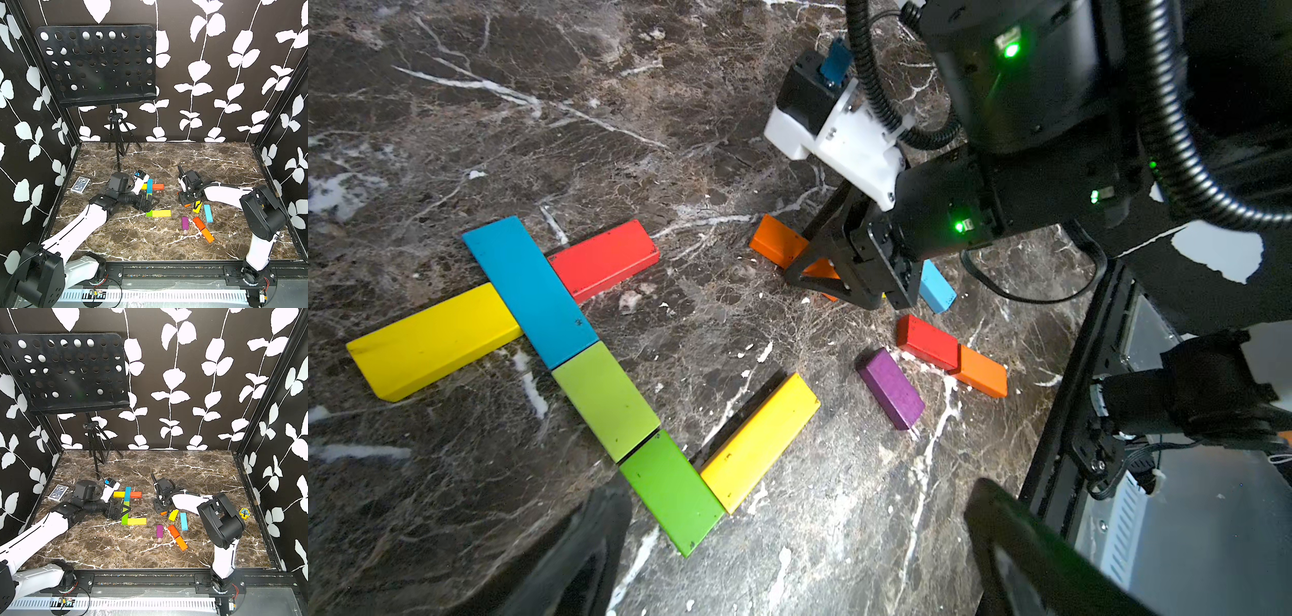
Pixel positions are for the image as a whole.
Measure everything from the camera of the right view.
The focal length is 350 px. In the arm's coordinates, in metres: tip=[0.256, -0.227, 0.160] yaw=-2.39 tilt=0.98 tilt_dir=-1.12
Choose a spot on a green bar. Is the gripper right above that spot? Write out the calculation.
Green bar: pixel (668, 489)
Going straight down, the gripper lands at: (701, 486)
Error right in the image ≈ -0.018 m
Error up in the image ≈ -0.002 m
Image right, in the arm's axes = (cos(yaw), sin(yaw)) = (cos(-2.39), sin(-2.39)) = (-0.731, -0.683)
Image up, in the arm's axes = (-sin(yaw), cos(yaw)) = (0.683, -0.731)
Move = error right * image right + error up * image up = -0.018 * (-0.731, -0.683) + (-0.002) * (0.683, -0.731) = (0.012, 0.014) m
Goal = tip + move = (0.256, -0.227) + (0.012, 0.014) = (0.268, -0.213) m
Length of the move = sqrt(0.012^2 + 0.014^2) = 0.018 m
Lined up (within 0.02 m)? 0.018 < 0.02, so yes
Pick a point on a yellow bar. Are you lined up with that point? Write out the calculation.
Yellow bar: pixel (434, 341)
Going straight down, the gripper lands at: (701, 486)
Error right in the image ≈ -0.144 m
Error up in the image ≈ 0.063 m
Image right, in the arm's axes = (cos(yaw), sin(yaw)) = (cos(-2.39), sin(-2.39)) = (-0.731, -0.683)
Image up, in the arm's axes = (-sin(yaw), cos(yaw)) = (0.683, -0.731)
Move = error right * image right + error up * image up = -0.144 * (-0.731, -0.683) + 0.063 * (0.683, -0.731) = (0.148, 0.052) m
Goal = tip + move = (0.256, -0.227) + (0.148, 0.052) = (0.404, -0.175) m
Length of the move = sqrt(0.148^2 + 0.052^2) = 0.157 m
Lined up (within 0.02 m)? 0.157 >= 0.02, so no
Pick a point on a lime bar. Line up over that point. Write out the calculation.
Lime bar: pixel (606, 401)
Going straight down, the gripper lands at: (701, 486)
Error right in the image ≈ -0.060 m
Error up in the image ≈ 0.041 m
Image right, in the arm's axes = (cos(yaw), sin(yaw)) = (cos(-2.39), sin(-2.39)) = (-0.731, -0.683)
Image up, in the arm's axes = (-sin(yaw), cos(yaw)) = (0.683, -0.731)
Move = error right * image right + error up * image up = -0.060 * (-0.731, -0.683) + 0.041 * (0.683, -0.731) = (0.072, 0.011) m
Goal = tip + move = (0.256, -0.227) + (0.072, 0.011) = (0.328, -0.216) m
Length of the move = sqrt(0.072^2 + 0.011^2) = 0.073 m
Lined up already (within 0.02 m)? 0.073 >= 0.02, so no
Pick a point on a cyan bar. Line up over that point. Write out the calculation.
Cyan bar: pixel (529, 291)
Going straight down, the gripper lands at: (701, 486)
Error right in the image ≈ -0.111 m
Error up in the image ≈ 0.096 m
Image right, in the arm's axes = (cos(yaw), sin(yaw)) = (cos(-2.39), sin(-2.39)) = (-0.731, -0.683)
Image up, in the arm's axes = (-sin(yaw), cos(yaw)) = (0.683, -0.731)
Move = error right * image right + error up * image up = -0.111 * (-0.731, -0.683) + 0.096 * (0.683, -0.731) = (0.147, 0.006) m
Goal = tip + move = (0.256, -0.227) + (0.147, 0.006) = (0.403, -0.221) m
Length of the move = sqrt(0.147^2 + 0.006^2) = 0.147 m
Lined up already (within 0.02 m)? 0.147 >= 0.02, so no
